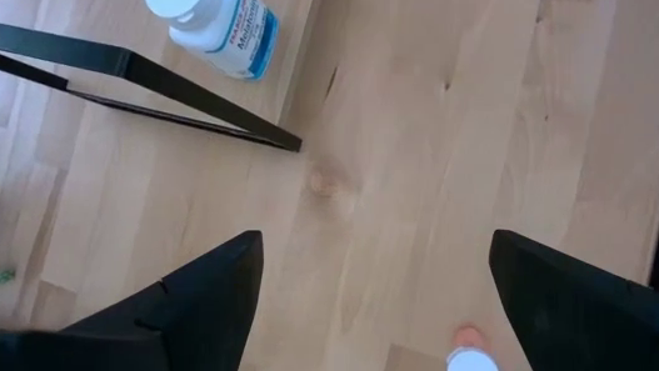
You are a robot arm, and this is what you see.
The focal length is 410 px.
> Is the gap between the camera and pixel <377, 316> smaller than 13cm? Return JSON.
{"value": false}
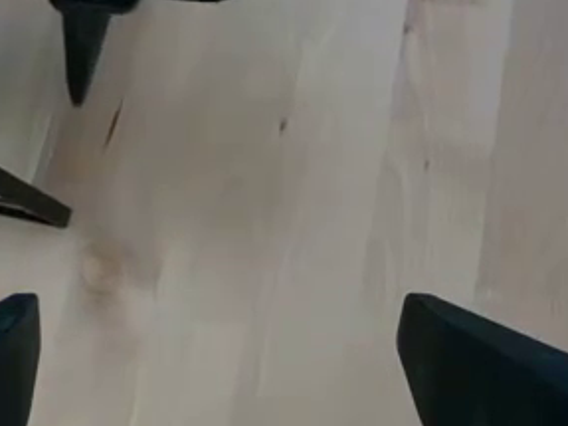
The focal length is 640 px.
> Is the gap between the camera and pixel <475, 64> smaller than 20cm? Return JSON.
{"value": false}
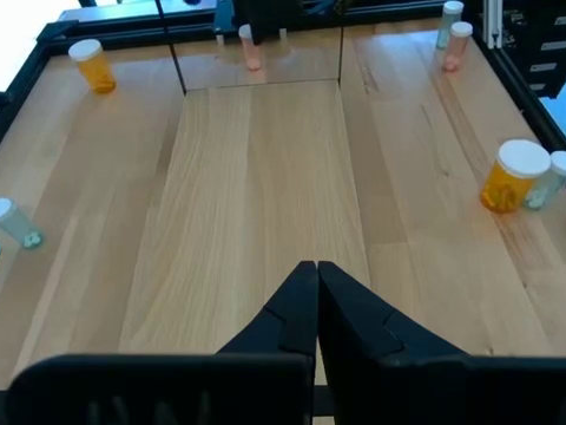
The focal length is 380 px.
> Is the gap between the camera and pixel <300, 41> smaller than 26cm? Return JSON.
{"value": false}
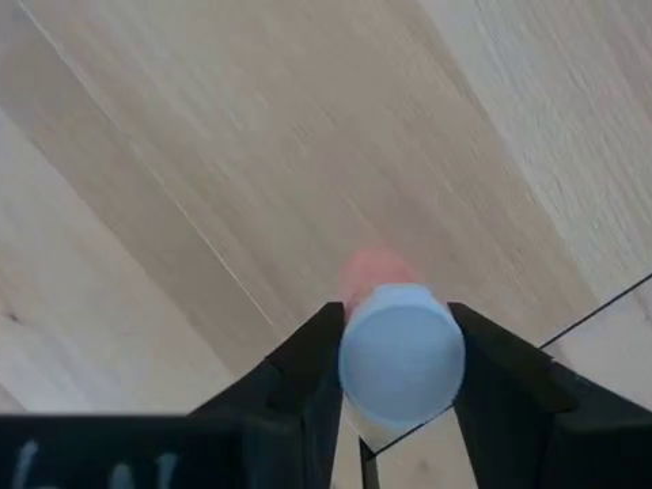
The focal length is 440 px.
> Is the gap between the camera and pixel <630, 38> smaller than 20cm? Return JSON.
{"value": true}
